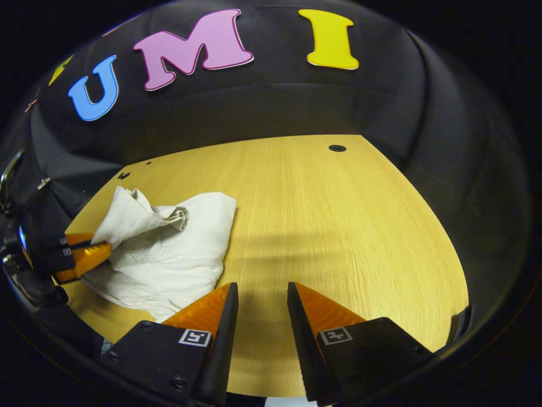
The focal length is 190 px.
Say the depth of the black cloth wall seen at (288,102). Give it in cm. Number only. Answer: 49.7
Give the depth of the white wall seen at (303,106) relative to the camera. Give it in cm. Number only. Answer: White wall not visible.
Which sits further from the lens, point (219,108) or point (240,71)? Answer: point (219,108)
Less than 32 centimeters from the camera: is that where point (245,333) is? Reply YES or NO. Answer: YES.
